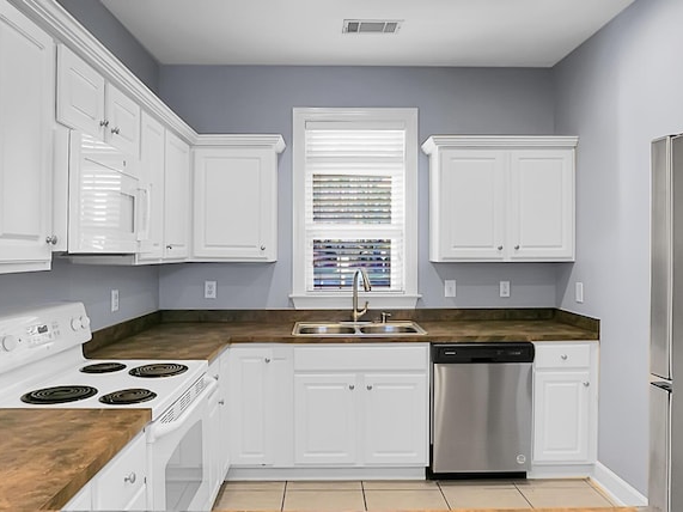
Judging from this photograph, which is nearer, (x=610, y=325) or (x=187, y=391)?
(x=187, y=391)

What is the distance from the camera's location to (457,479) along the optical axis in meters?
3.62

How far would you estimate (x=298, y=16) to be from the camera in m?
3.33

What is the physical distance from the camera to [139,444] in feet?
6.25

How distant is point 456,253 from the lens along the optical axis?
3.92 meters

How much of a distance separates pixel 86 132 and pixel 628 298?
2697mm

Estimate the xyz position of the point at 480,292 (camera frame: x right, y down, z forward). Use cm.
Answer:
(95, 25, 423)

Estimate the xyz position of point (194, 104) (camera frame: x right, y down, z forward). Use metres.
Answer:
(-1.00, -1.03, 4.17)

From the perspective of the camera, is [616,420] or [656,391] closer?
[656,391]

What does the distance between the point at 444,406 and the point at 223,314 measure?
5.25 feet

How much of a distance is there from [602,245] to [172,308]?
2.75 m

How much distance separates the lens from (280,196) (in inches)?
165

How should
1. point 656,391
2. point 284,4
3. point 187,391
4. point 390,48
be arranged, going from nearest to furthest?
1. point 656,391
2. point 187,391
3. point 284,4
4. point 390,48

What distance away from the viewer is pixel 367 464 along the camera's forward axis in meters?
3.57

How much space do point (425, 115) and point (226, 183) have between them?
144 centimetres

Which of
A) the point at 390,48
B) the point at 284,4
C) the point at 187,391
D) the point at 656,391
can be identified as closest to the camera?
the point at 656,391

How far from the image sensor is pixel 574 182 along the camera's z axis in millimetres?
3907

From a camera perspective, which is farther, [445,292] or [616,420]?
[445,292]

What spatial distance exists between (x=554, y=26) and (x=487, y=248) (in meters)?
1.34

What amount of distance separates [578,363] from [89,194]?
2.80 m

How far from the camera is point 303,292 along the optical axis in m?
4.18

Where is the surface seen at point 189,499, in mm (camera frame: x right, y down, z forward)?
(-604, 968, 2435)

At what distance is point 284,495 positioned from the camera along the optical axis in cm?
343
